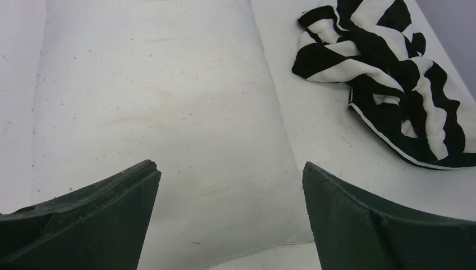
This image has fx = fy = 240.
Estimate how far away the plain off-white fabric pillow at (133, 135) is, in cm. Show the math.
True span ≈ 23.8 cm
Edges: (35, 135), (285, 135)
Apparent span = 285 − 35 = 250 px
Depth = focal length × true span / apparent span = 240 × 23.8 / 250 = 22.8 cm
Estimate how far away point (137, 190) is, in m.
0.119
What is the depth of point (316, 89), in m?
0.485
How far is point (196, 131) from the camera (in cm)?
22.7
